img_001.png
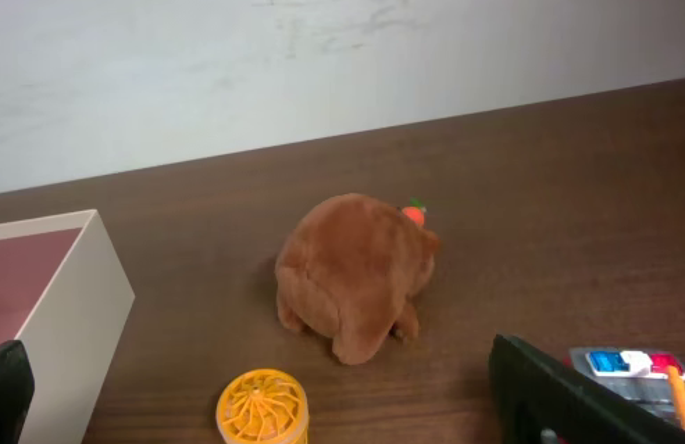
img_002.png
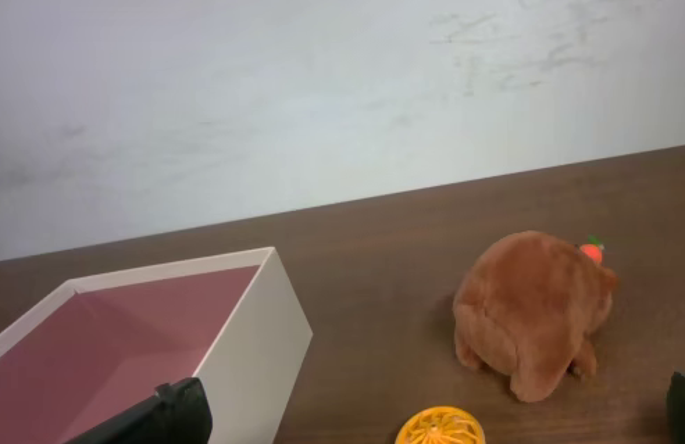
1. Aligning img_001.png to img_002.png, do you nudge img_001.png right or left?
right
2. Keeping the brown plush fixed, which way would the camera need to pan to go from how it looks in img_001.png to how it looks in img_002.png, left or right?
left
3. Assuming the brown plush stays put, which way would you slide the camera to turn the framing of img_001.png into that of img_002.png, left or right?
left
